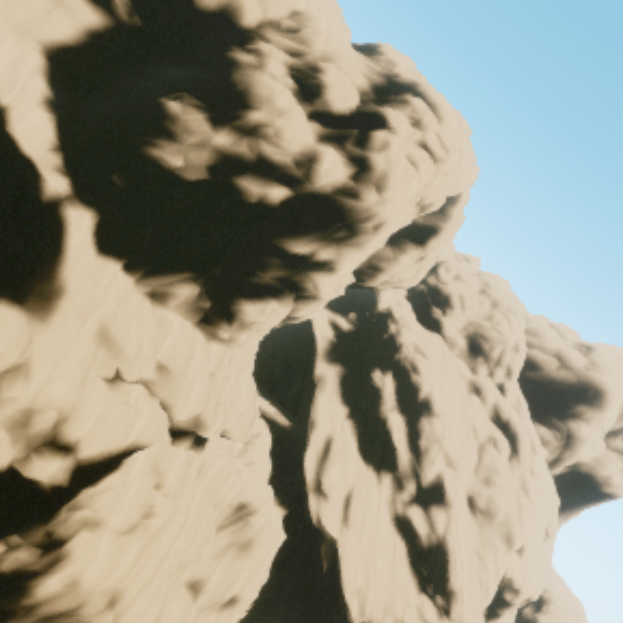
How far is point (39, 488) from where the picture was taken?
80.5 ft

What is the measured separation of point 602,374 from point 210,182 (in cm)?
5835

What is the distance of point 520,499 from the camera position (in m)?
51.3

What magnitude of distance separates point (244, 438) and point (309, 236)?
9.05 m

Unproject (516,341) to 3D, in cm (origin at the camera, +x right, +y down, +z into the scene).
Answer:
(1859, 251, 6155)

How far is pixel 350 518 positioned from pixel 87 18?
101 ft

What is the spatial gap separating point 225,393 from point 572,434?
169 ft

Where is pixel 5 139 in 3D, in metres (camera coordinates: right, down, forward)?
(-10.94, -6.34, 25.29)

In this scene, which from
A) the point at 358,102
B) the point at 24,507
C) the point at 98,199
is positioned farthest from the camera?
the point at 358,102

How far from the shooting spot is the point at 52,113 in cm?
2617

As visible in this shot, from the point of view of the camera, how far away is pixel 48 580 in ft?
76.8

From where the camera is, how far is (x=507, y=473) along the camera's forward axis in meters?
51.8

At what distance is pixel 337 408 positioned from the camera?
47.7 m

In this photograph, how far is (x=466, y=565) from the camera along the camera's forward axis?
4576 cm

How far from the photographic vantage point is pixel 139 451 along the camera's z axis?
2586cm

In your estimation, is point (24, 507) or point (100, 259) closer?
point (24, 507)

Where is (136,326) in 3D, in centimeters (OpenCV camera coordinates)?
(-661, 41, 2765)

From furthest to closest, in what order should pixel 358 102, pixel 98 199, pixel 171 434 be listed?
pixel 358 102 > pixel 171 434 > pixel 98 199

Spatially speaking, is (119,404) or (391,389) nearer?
(119,404)

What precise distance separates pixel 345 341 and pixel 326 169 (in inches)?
987

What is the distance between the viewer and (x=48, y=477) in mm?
24504

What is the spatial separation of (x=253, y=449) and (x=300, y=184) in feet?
59.5
